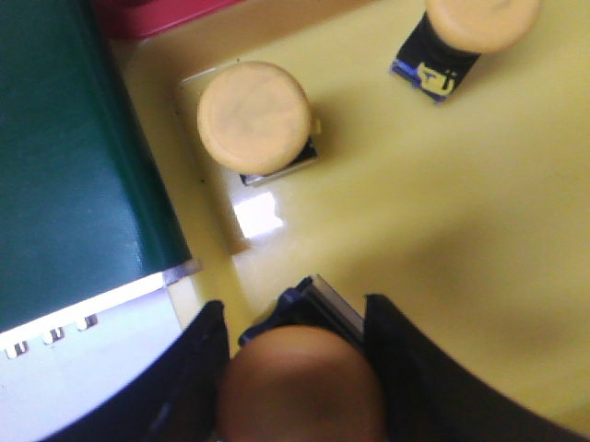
**Question:** camera to point 76,143 distance pls
Give it in centimeters. Round it.
**Answer:** 17 cm.

**Question:** What's the depth of point 173,428 in this frame in centimeters? Round it.
**Answer:** 7 cm.

**Question:** Next: point 574,234 or point 436,25, which is closer to the camera?
**Answer:** Point 436,25.

**Question:** How far is point 173,428 to point 553,238 in centimeters? Round it.
**Answer:** 21 cm.

**Question:** Let me check the distance from point 560,180 to point 311,291. Give it in centimeters. Round it.
**Answer:** 16 cm.

**Question:** Point 436,25 is how far from point 76,143 in centimeters? Round it.
**Answer:** 13 cm.

